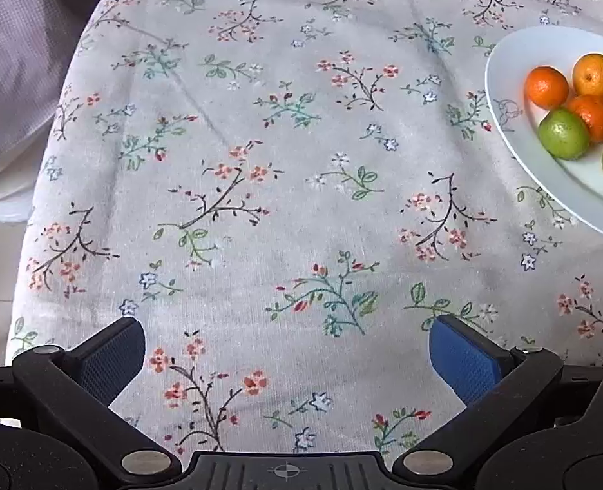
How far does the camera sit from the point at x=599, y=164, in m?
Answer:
0.261 metres, roughly.
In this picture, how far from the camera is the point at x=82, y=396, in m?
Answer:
It's about 0.078 metres away.
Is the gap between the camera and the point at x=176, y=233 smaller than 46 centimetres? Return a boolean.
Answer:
true
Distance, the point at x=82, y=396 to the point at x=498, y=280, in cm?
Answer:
About 20.8 centimetres.
